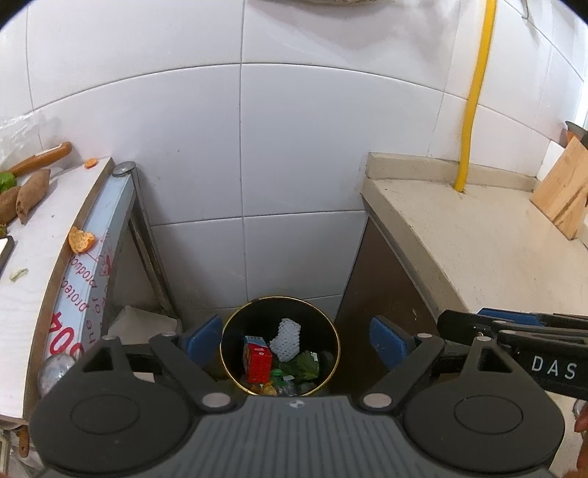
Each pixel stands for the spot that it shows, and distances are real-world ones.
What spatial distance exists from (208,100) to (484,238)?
425mm

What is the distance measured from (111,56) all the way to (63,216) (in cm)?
20.4

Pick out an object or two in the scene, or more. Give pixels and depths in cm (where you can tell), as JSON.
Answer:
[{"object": "yellow pipe", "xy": [474, 96], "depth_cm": 33.5}, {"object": "white tabletop", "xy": [33, 265]}]

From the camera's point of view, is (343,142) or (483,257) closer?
(483,257)

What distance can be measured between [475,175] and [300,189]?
0.373 m

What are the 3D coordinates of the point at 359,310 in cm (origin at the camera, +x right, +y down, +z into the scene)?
(13.8, 12.1, 55.3)

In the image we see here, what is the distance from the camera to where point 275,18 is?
0.235m

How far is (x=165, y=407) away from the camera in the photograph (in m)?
0.051

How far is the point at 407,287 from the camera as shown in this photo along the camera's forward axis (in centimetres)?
37.6

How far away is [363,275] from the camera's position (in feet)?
1.715

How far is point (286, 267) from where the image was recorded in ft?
1.734

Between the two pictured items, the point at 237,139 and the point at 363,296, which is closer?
the point at 237,139

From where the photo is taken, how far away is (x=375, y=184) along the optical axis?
0.402m

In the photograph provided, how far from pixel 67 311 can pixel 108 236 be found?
0.088 meters

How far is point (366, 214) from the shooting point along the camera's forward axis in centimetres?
48.4

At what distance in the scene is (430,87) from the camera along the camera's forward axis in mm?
332

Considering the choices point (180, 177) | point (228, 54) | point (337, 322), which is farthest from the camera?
point (337, 322)

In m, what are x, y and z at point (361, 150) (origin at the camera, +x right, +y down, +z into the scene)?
(0.105, -0.157, 0.394)
